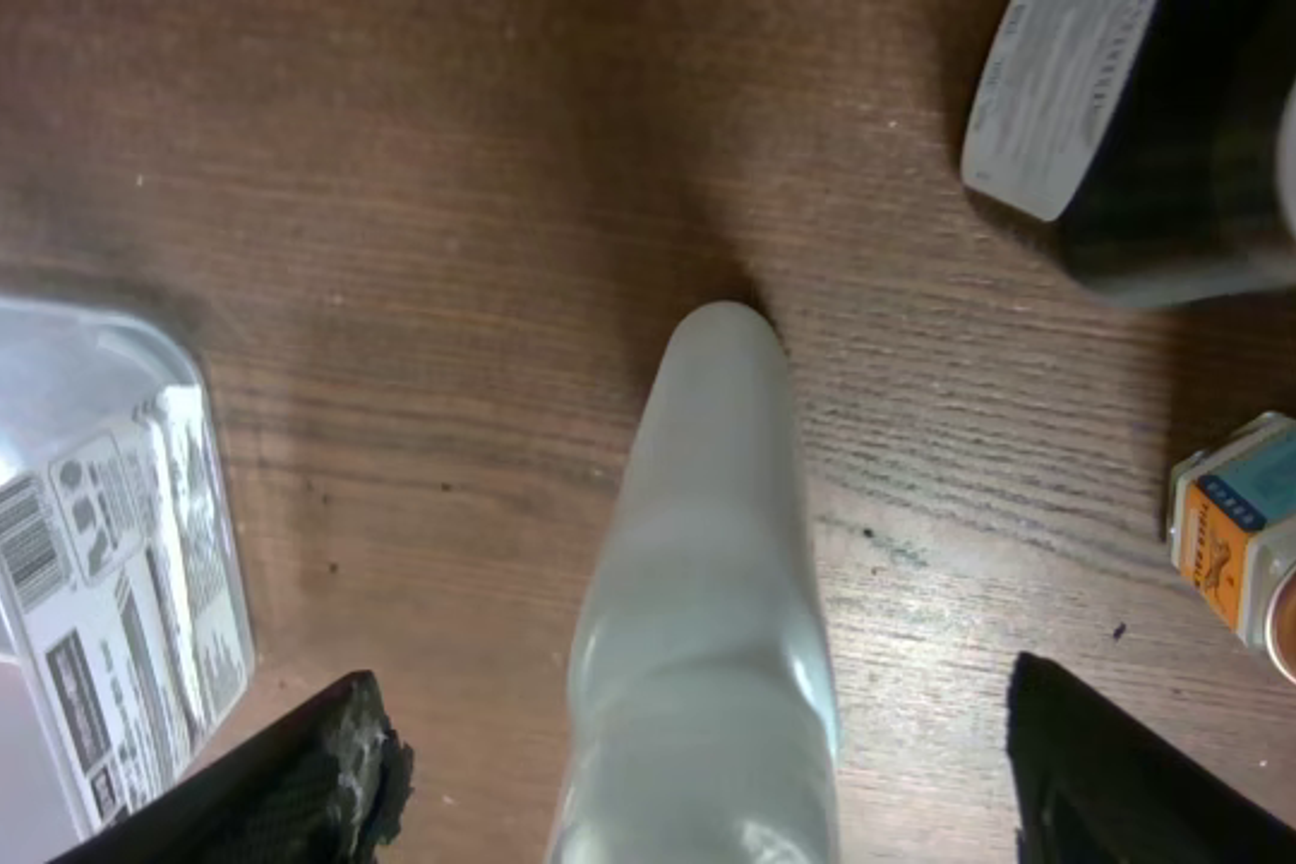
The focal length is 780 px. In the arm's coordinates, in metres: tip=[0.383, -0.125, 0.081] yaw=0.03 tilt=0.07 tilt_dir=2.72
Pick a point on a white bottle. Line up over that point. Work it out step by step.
White bottle: at (702, 663)
Spot straight below the gripper: (693, 428)
Error right in the image ≈ 0.004 m
Error up in the image ≈ 0.016 m (as if seen from straight overhead; perspective puts the point's pixel below the landing spot)
Image right, in the arm's axes = (cos(yaw), sin(yaw)) = (cos(0.03), sin(0.03)) = (1.000, 0.030)
Image up, in the arm's axes = (-sin(yaw), cos(yaw)) = (-0.030, 1.000)
Move = error right · image right + error up · image up = 0.004 · (1.000, 0.030) + 0.016 · (-0.030, 1.000) = (0.004, 0.016) m
Goal = tip + move = (0.383, -0.125) + (0.004, 0.016) = (0.387, -0.109) m
Length of the move = √(0.004² + 0.016²) = 0.016 m
Lined up already (within 0.02 m)? 0.016 < 0.02, so yes
